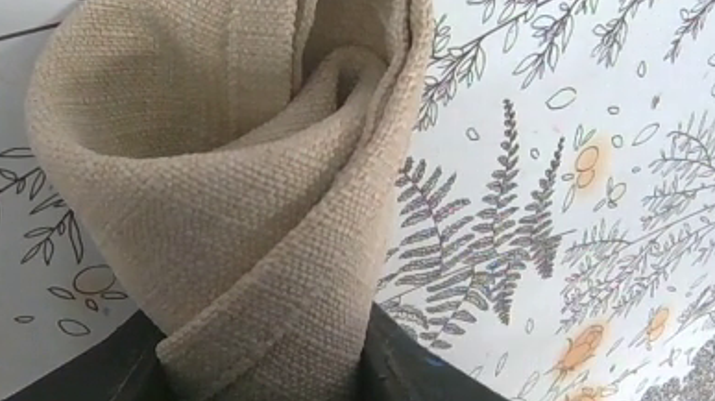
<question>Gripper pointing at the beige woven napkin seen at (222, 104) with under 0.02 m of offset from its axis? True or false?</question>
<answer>False</answer>
